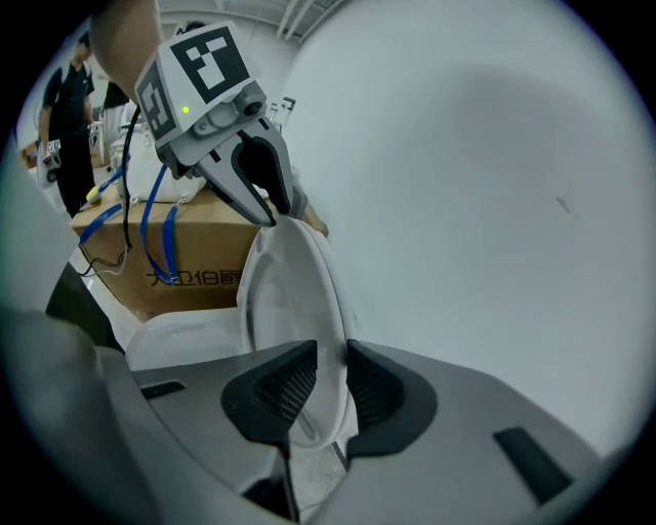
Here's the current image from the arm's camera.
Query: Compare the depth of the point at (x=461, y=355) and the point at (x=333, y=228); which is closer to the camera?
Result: The point at (x=461, y=355).
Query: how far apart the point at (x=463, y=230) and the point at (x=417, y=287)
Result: About 0.132 m.
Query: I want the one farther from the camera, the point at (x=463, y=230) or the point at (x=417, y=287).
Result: The point at (x=417, y=287).
